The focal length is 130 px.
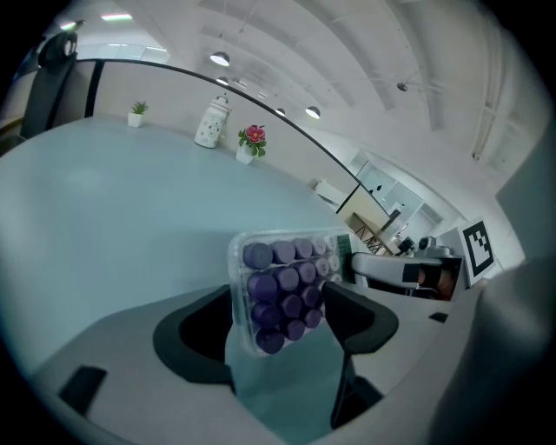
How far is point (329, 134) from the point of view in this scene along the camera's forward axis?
4160 mm

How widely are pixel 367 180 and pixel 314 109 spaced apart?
10.928 ft

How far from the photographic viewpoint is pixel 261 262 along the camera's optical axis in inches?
3.96

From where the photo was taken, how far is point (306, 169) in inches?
30.06

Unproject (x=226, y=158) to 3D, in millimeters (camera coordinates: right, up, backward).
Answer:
(-175, 211, -406)

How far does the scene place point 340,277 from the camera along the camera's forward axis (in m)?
0.123

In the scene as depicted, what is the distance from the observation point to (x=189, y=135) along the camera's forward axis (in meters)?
0.410

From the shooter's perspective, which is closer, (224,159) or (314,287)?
(314,287)

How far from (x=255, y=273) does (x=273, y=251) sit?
2.3 centimetres

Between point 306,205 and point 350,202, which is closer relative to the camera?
point 306,205

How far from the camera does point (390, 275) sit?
0.317 feet

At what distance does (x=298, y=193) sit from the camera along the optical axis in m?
0.535

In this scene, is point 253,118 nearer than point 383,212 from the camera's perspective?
Yes

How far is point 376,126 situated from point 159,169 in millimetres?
4993

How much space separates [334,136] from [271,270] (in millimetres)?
5398

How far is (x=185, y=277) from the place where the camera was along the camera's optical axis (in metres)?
0.101

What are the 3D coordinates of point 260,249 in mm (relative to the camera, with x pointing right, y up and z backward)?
(-14, -23, -102)

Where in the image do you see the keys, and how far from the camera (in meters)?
(282, 290), 0.100 meters
